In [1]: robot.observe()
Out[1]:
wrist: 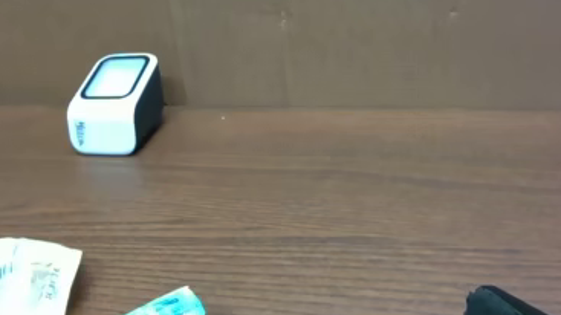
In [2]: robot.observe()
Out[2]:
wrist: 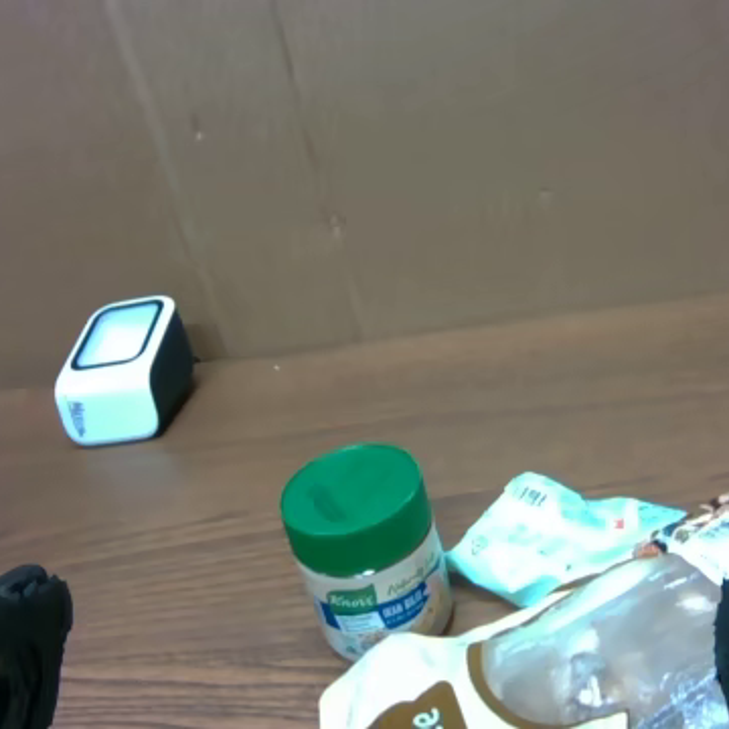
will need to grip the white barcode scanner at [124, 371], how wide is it 12.2 cm.
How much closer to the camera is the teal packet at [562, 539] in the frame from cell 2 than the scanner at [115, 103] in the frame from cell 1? 24.8 cm.
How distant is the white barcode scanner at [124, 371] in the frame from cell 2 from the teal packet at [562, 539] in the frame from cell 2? 39.1 cm.
